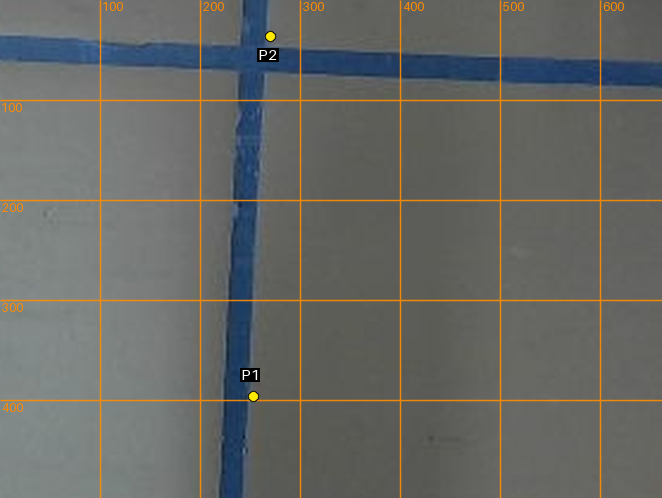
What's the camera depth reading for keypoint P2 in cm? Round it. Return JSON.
{"result_cm": 42}
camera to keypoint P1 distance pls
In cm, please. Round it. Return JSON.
{"result_cm": 45}
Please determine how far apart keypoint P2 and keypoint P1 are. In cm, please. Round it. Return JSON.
{"result_cm": 14}
